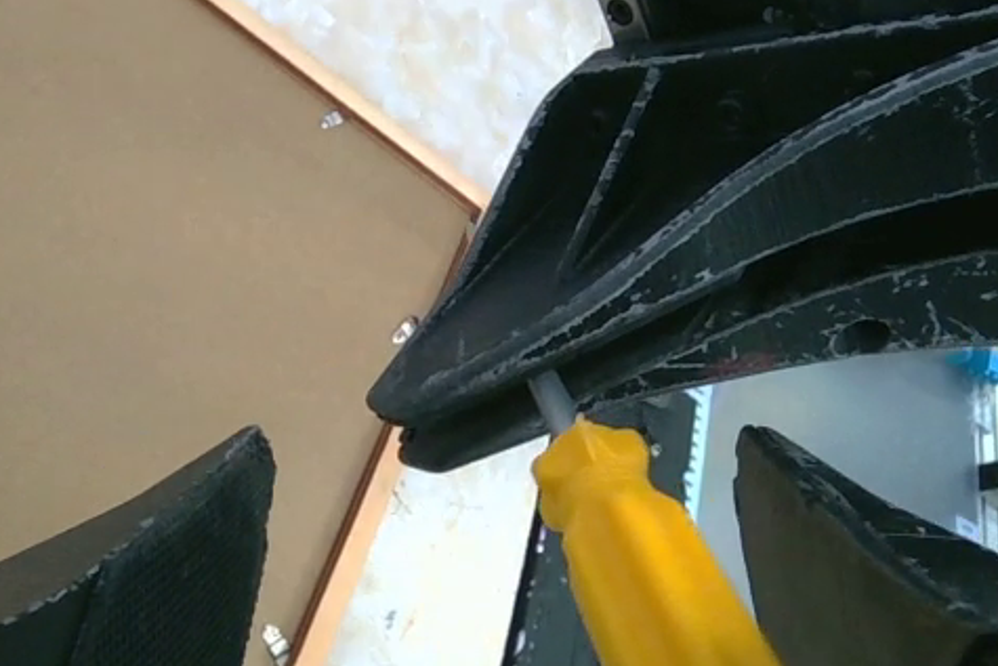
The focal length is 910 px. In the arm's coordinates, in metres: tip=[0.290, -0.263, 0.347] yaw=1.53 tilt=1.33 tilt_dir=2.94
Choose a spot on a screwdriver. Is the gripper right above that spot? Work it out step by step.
Screwdriver: at (671, 650)
Spot straight below the gripper: (506, 451)
Gap right in the picture ≈ -0.010 m (measured in the arm's xy plane; from this camera angle, the point appears right of the landing spot)
Gap up in the picture ≈ -0.034 m
Picture right, in the arm's axes = (cos(yaw), sin(yaw)) = (cos(1.53), sin(1.53)) = (0.041, 0.999)
Picture up, in the arm's axes = (-sin(yaw), cos(yaw)) = (-0.999, 0.041)
Move = gap right × picture right + gap up × picture up = -0.010 × (0.041, 0.999) + (-0.034) × (-0.999, 0.041) = (0.034, -0.011) m
Goal = tip + move = (0.290, -0.263) + (0.034, -0.011) = (0.324, -0.274) m
Length of the move = √(0.034² + (-0.011)²) = 0.036 m
Lined up (within 0.02 m)? 0.036 ≥ 0.02, so no
